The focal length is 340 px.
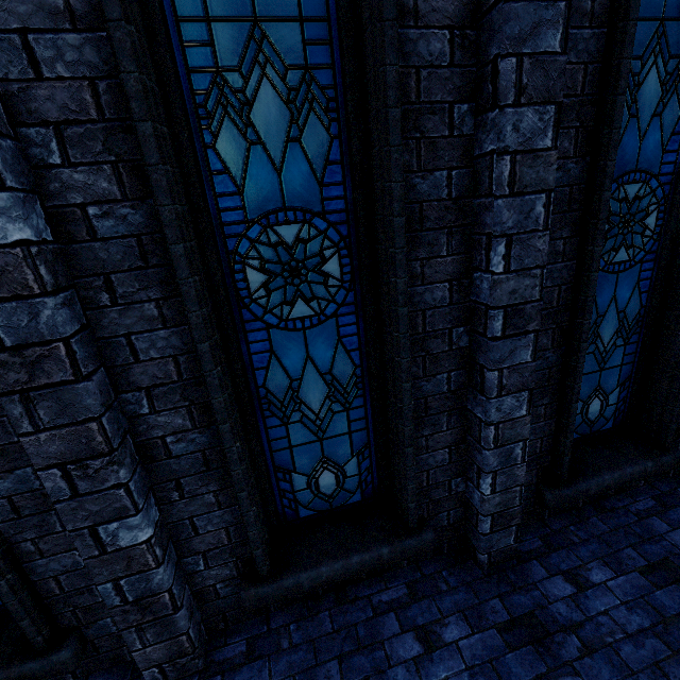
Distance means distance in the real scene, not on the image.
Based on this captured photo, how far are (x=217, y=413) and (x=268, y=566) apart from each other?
1.54 metres

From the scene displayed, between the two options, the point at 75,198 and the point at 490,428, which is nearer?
the point at 75,198

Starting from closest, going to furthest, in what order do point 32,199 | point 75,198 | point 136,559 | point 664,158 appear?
point 32,199 → point 75,198 → point 136,559 → point 664,158

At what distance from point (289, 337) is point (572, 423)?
108 inches

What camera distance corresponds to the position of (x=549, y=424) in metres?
3.29

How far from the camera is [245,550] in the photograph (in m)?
2.86

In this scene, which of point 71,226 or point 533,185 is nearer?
point 71,226

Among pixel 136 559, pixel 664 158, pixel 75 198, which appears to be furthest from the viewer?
pixel 664 158

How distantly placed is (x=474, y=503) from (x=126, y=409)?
300cm

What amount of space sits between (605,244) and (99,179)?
3.90 m

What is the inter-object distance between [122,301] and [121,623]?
2319 millimetres

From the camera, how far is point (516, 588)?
3.13 m

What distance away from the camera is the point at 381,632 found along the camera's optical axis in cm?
291

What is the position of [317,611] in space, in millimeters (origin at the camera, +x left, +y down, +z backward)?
(210, 2497, -3127)

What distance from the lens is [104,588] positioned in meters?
2.32

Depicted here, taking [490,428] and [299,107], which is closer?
[299,107]

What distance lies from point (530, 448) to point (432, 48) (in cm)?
336

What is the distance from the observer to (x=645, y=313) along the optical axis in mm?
3475

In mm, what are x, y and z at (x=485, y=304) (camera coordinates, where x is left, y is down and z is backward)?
(-1050, -258, -2461)

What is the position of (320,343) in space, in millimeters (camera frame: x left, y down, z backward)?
(156, 29, -2695)

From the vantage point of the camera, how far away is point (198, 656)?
275 cm

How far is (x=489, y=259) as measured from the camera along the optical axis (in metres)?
2.33

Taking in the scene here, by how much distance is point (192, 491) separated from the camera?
8.39 feet
